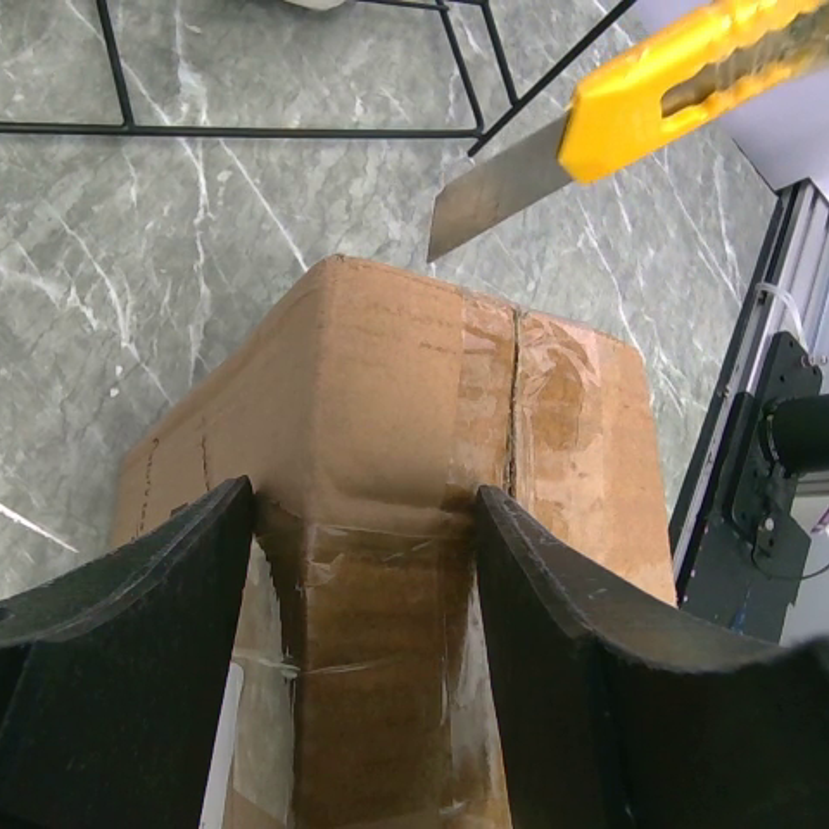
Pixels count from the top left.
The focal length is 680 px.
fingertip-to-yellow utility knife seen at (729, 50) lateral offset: right 5.9 cm
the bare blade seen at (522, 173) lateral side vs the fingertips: right
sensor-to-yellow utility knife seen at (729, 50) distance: 10.5 cm
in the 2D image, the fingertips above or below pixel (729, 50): below
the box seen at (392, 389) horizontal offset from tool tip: right 0.7 cm
